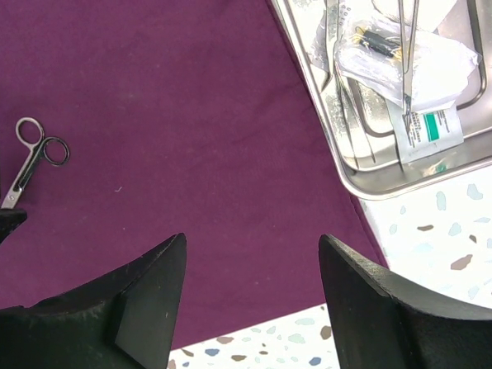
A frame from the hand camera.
Give me the side offset to the shiny steel tray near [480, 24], measured from the fingertips.
162 mm right

How far does the TCP still need to travel forward to reach the level of the instrument near [38, 149]?
148 mm

how much to nudge the hand left or right for the instrument near [38, 149]
200 mm left

How far must I push the gripper forward so the fingertips line up with the shiny steel tray?
163 mm

